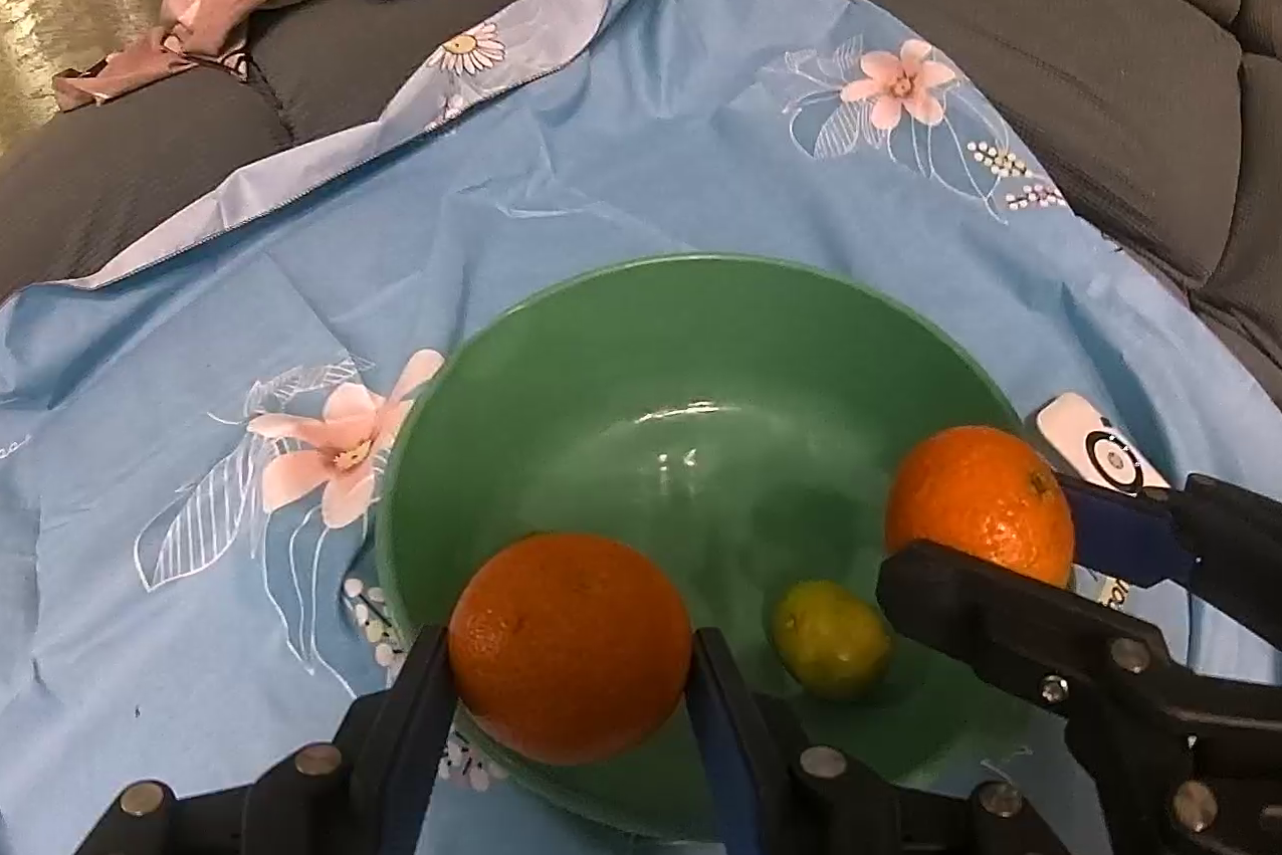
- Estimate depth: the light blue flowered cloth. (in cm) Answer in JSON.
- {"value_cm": 26.2}
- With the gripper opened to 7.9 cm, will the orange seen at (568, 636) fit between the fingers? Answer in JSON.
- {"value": true}
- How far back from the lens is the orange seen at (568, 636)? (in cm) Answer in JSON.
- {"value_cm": 9.9}
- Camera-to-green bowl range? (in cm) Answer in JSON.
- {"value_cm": 26.2}
